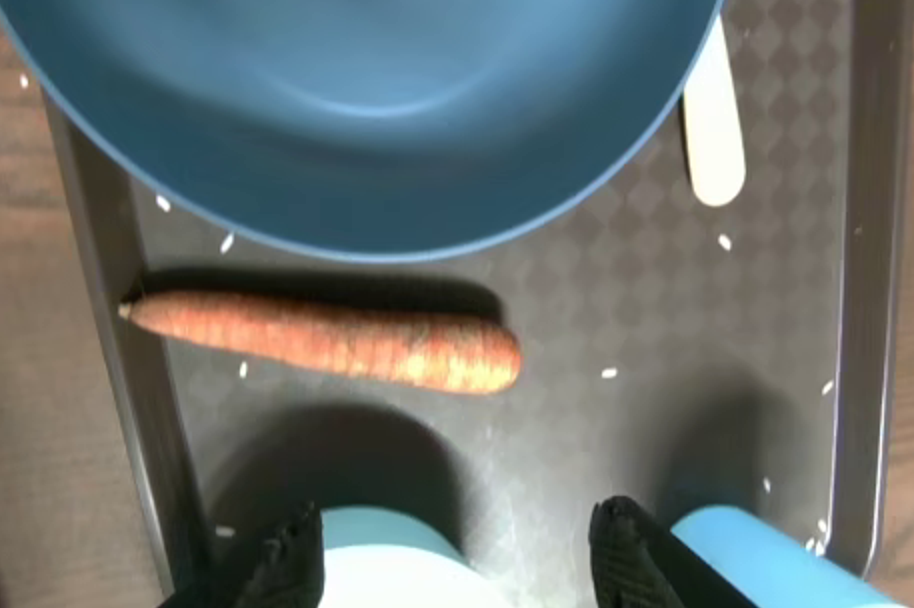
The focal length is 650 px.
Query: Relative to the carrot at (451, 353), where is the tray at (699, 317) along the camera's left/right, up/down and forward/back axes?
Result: right: 10.0 cm, then up: 1.1 cm, then forward: 4.8 cm
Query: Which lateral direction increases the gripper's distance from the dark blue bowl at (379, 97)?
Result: right
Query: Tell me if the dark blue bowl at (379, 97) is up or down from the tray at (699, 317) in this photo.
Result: up
